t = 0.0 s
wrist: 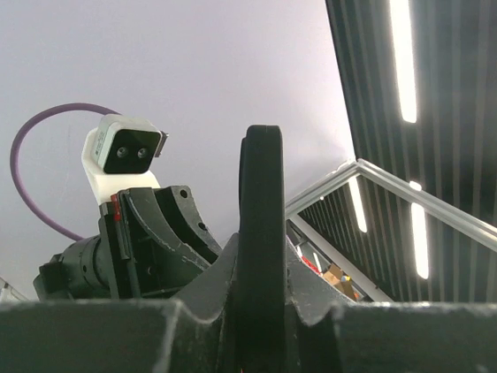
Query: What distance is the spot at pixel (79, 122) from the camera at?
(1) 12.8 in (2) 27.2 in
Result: (2)
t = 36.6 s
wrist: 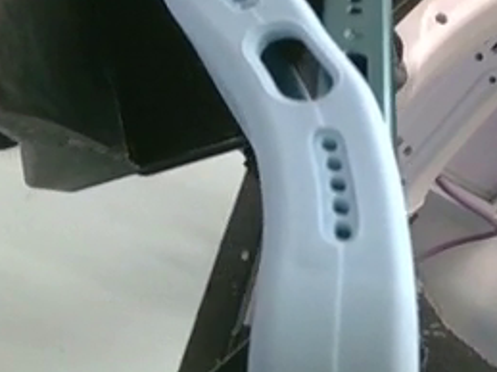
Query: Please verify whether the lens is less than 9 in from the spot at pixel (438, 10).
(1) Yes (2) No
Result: (2)
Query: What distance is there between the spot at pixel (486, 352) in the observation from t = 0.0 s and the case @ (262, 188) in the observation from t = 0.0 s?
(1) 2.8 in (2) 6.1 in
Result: (1)
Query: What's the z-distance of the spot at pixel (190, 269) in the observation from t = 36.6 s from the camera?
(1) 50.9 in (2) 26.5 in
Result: (2)
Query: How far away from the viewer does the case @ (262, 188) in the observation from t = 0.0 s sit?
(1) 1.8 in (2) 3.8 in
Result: (2)
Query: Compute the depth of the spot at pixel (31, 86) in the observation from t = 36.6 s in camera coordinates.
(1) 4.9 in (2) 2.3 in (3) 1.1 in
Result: (1)
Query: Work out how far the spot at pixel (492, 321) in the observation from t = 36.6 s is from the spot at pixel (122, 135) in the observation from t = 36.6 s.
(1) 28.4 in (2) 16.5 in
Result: (1)
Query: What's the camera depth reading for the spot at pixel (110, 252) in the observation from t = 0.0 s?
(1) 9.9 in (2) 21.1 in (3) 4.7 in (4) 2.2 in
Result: (1)
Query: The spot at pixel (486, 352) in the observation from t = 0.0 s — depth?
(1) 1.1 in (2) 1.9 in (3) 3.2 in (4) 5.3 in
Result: (1)
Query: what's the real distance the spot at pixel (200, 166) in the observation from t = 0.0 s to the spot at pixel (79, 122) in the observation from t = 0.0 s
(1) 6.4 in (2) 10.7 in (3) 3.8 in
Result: (2)
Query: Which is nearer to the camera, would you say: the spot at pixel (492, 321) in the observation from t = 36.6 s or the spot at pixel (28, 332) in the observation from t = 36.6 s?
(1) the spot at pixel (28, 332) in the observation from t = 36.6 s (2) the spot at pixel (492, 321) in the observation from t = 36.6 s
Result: (1)
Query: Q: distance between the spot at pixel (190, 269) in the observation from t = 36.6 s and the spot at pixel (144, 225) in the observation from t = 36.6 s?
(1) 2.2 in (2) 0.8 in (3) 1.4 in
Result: (1)
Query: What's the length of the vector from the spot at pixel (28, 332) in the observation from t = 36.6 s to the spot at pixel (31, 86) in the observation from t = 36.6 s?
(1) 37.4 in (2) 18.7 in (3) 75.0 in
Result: (2)
